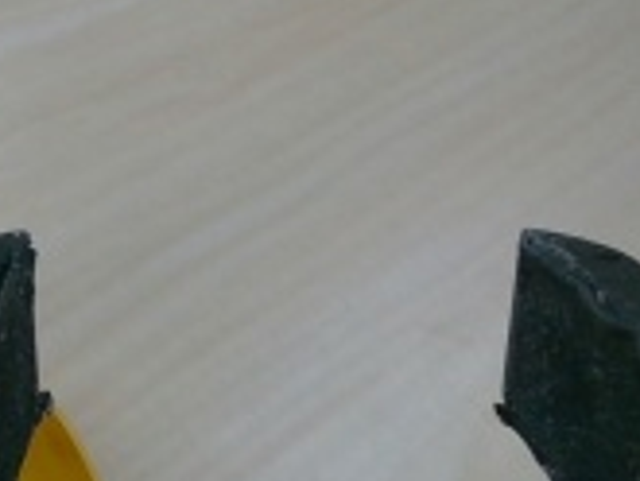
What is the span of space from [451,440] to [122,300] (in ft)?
0.340

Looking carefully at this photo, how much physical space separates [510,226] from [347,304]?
0.063 metres

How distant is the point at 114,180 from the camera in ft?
0.925

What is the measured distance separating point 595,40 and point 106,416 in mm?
239

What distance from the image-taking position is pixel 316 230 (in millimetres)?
276

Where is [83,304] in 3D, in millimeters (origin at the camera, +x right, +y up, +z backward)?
(-73, -20, -251)

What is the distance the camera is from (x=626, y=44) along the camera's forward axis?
13.55 inches

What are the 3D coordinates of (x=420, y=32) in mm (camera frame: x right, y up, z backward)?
(39, 82, -341)

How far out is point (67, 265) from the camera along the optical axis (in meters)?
0.259

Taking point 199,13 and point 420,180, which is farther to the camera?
point 199,13

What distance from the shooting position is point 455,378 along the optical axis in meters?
0.248

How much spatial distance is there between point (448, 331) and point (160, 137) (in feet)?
0.394

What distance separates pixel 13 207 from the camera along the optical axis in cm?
27.1

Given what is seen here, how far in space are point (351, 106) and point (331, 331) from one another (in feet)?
0.317

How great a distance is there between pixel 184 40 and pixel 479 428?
0.185 m

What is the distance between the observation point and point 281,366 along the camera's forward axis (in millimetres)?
245

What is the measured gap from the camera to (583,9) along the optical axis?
0.356m

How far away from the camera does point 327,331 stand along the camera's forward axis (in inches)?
9.98

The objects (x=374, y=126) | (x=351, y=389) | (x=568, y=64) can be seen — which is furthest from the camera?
(x=568, y=64)

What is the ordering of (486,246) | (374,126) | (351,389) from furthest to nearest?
1. (374,126)
2. (486,246)
3. (351,389)

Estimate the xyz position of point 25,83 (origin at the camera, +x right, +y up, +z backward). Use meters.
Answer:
(-0.112, 0.060, -0.308)

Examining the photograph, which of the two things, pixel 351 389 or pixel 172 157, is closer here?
pixel 351 389

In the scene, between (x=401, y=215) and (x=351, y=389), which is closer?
(x=351, y=389)
